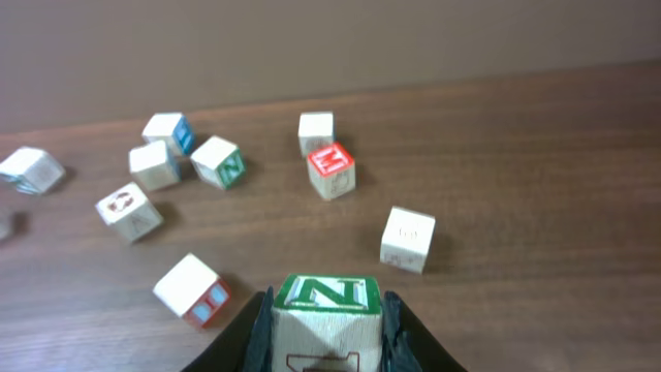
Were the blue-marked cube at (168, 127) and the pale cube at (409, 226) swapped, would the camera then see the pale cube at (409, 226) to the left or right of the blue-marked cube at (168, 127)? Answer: left
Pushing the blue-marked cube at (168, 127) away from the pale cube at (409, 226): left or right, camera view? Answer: left
